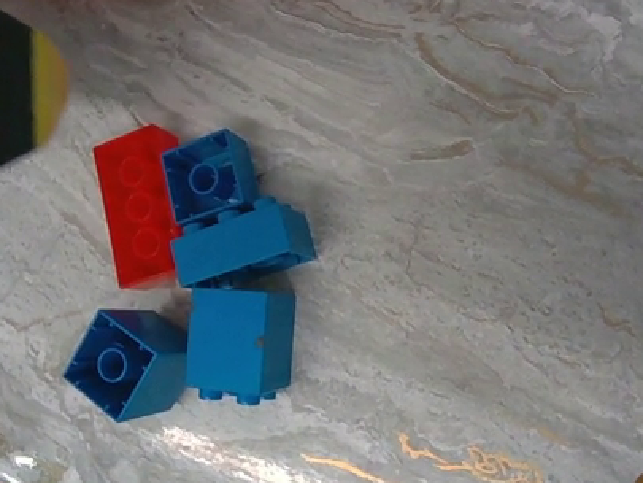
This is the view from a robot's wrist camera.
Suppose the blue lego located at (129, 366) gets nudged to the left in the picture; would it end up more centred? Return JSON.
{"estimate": "no"}
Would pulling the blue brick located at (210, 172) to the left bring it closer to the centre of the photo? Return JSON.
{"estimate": "no"}
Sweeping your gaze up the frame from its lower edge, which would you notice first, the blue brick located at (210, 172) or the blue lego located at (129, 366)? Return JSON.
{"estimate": "the blue lego"}
